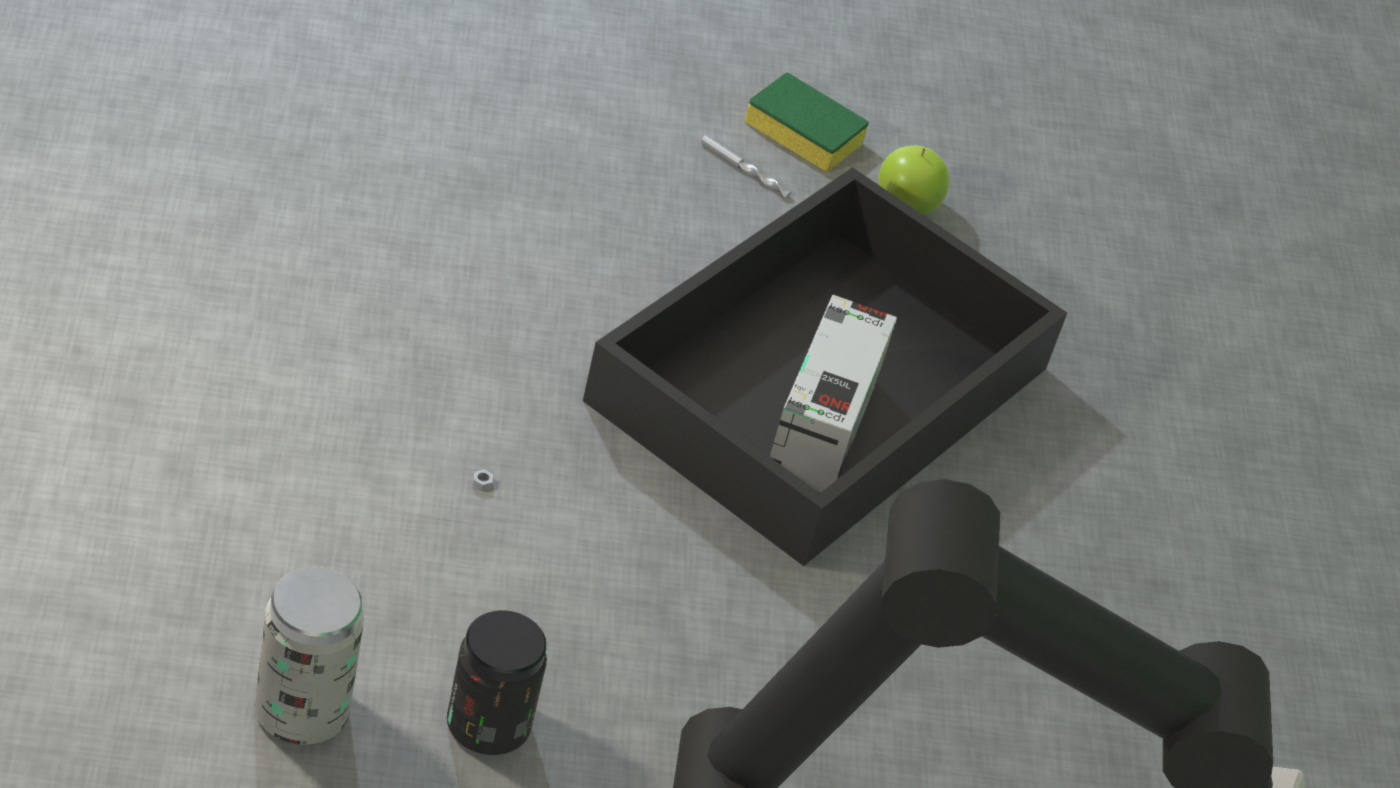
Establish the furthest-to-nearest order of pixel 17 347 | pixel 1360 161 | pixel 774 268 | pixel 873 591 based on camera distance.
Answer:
pixel 1360 161, pixel 774 268, pixel 17 347, pixel 873 591

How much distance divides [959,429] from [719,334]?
242 mm

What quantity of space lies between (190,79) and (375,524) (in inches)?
23.48

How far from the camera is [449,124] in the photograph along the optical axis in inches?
109.89

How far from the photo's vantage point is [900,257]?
2738 mm

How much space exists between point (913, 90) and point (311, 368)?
2.568 feet

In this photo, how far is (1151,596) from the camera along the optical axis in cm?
251.3

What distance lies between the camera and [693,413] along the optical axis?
8.076ft

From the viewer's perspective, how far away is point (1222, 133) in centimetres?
301.6

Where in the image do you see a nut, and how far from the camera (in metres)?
(484, 476), 2.461 metres

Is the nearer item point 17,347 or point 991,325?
point 17,347

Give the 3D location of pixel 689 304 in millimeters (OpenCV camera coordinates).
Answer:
(-10, -82, 2587)

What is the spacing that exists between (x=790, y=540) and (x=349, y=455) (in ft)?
1.28

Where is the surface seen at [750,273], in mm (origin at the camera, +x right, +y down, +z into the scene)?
(47, -113, 2659)

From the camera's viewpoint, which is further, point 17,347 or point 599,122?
point 599,122

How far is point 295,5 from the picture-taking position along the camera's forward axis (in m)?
2.88

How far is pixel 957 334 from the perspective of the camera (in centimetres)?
270.7

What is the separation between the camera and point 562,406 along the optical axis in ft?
8.35
